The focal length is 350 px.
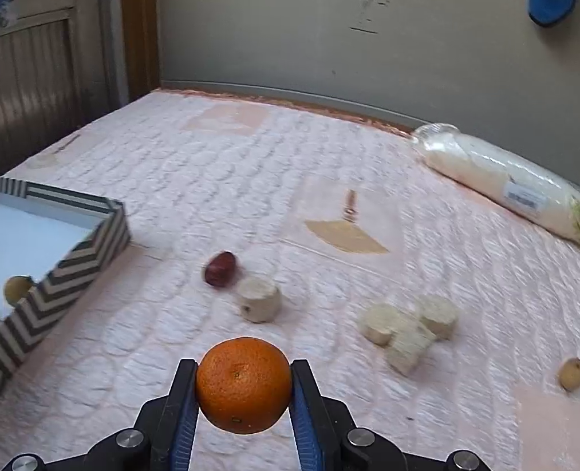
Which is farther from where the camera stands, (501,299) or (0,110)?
(0,110)

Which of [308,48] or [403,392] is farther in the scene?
[308,48]

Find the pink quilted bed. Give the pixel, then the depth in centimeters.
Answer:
(292, 196), 34.2 centimeters

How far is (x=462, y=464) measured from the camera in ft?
0.20

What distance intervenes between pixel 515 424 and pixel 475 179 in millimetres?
305

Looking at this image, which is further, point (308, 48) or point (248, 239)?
point (308, 48)

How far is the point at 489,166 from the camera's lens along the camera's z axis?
0.38 m

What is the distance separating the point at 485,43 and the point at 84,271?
745mm

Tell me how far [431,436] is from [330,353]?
0.08m

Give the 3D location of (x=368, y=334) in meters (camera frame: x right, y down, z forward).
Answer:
(0.050, 0.060, 0.211)

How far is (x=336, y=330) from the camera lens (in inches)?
8.57

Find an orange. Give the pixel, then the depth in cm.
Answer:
(244, 385), 9.6 cm

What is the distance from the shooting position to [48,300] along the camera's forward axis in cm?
17.4

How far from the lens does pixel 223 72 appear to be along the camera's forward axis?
2.402ft

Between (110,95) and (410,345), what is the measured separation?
0.78 metres

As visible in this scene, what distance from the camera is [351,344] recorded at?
210mm

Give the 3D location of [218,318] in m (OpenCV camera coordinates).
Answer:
(-0.044, 0.052, 0.213)

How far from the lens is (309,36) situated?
0.64m

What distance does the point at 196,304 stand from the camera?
0.22 metres
